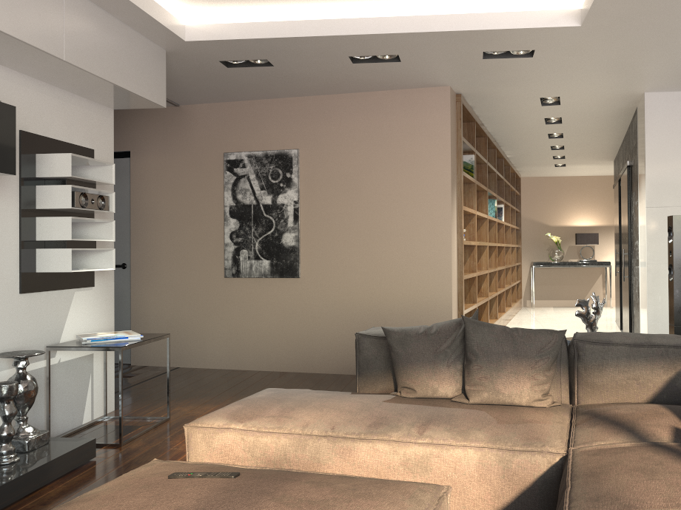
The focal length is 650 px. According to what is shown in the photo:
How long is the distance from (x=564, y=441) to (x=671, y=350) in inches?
32.2

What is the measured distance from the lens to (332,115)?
584cm

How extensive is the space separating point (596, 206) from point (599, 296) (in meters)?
1.72

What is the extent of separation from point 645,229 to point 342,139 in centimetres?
283

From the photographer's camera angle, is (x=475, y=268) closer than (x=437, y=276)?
No

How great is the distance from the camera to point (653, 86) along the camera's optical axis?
533 cm

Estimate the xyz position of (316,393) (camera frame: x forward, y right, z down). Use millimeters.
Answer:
(3156, -112, 663)

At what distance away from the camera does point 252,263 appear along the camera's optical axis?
611 cm

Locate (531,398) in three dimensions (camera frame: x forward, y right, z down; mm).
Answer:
(2742, 818, 620)

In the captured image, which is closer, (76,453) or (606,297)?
(76,453)

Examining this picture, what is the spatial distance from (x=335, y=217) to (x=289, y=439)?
340 centimetres

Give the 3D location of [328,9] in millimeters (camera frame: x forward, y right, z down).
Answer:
(4299, -77, -1619)

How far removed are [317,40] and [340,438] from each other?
280cm

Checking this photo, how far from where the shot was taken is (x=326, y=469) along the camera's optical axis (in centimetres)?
254

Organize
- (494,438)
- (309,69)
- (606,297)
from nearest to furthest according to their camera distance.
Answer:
(494,438)
(309,69)
(606,297)

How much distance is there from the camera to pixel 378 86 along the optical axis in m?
5.54

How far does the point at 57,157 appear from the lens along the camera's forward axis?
389 cm

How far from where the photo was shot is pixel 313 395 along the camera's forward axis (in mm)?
3086

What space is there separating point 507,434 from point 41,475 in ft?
7.17

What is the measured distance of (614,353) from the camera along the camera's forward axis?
2837mm

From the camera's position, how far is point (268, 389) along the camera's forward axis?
11.0 feet

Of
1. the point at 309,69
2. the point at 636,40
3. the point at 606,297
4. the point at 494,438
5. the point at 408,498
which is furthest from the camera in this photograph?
the point at 606,297
